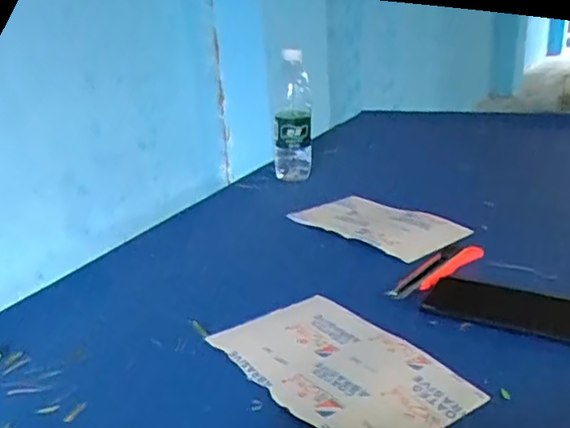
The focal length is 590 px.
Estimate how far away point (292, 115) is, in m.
1.014
